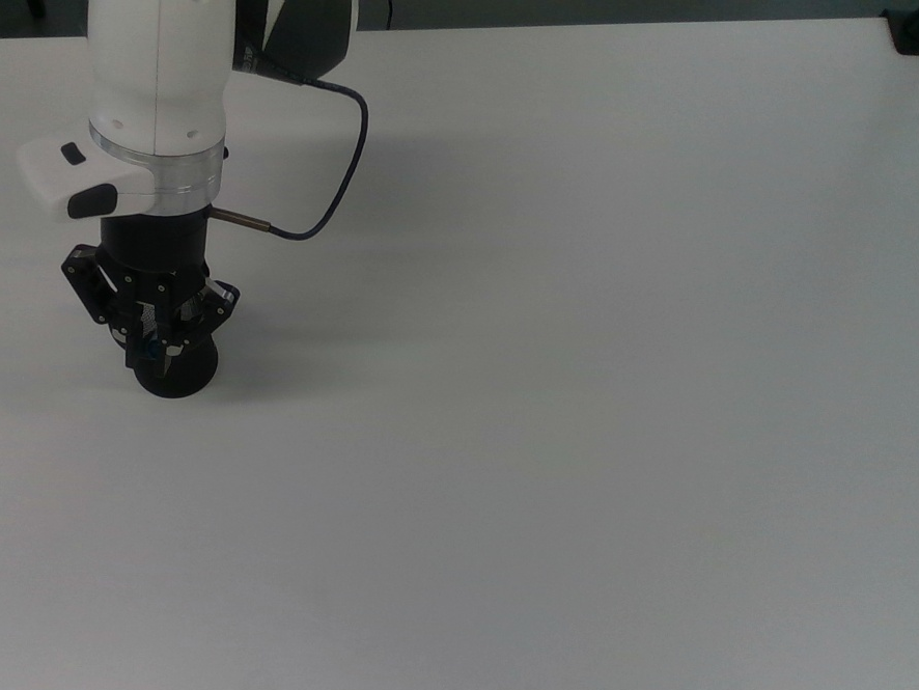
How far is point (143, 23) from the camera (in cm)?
52.5
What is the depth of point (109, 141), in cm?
58.6
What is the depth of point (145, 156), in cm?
58.2
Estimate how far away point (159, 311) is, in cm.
70.5
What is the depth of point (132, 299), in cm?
70.4
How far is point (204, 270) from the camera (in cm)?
69.8
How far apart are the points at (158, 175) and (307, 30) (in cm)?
14.2
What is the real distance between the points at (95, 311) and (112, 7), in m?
0.262
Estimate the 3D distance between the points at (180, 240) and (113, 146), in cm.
8.4
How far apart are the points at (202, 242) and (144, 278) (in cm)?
5.8
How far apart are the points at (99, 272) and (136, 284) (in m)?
0.036
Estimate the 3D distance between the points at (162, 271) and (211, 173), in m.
0.085
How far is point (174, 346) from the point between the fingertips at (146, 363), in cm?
4.4
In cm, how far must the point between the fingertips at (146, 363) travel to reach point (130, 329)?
4.5
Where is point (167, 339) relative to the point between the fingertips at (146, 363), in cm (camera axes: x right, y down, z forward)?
2.6, -1.8, -4.0
